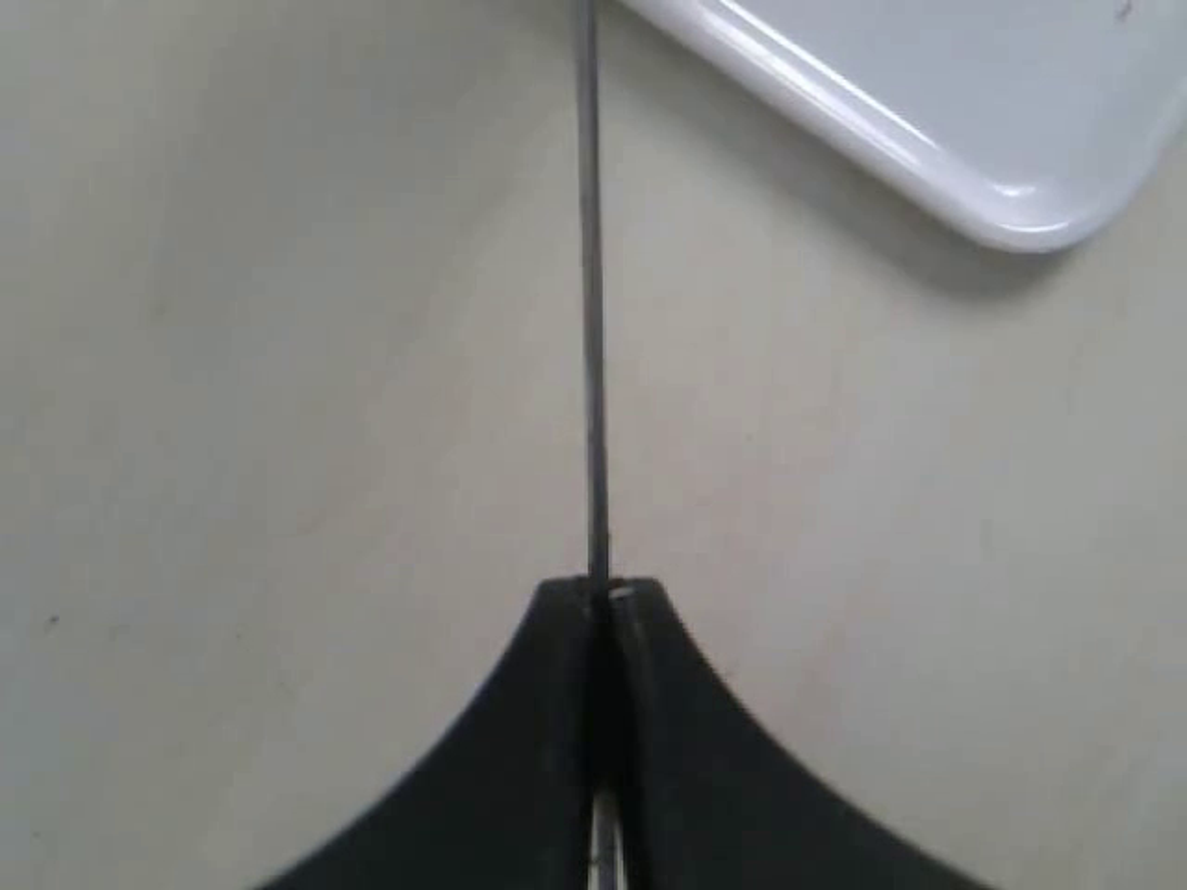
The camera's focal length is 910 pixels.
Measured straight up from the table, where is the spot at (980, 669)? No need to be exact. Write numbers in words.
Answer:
Zero centimetres.
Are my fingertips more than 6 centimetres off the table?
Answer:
Yes.
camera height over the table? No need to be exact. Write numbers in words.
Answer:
Twenty-five centimetres.
